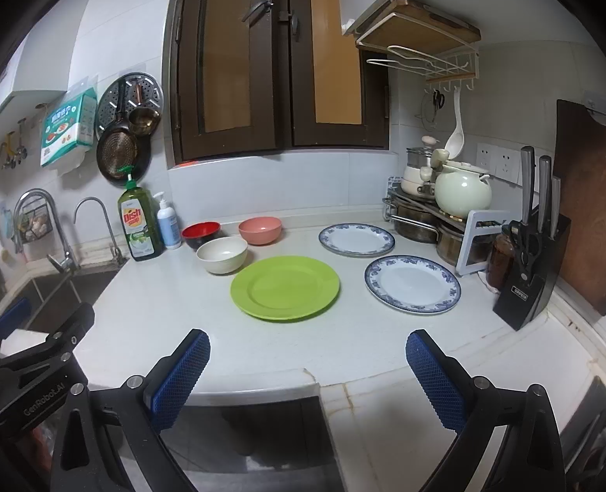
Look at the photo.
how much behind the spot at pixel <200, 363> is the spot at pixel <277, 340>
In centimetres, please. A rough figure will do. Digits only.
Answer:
26
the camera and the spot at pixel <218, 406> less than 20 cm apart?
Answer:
No.
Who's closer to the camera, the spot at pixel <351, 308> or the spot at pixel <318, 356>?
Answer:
spot at pixel <318, 356>
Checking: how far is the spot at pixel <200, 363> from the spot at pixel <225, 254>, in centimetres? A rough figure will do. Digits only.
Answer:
53
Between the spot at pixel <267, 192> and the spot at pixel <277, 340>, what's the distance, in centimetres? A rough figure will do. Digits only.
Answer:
50
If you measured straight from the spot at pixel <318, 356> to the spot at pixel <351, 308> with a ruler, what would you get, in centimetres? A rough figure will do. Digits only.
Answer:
12
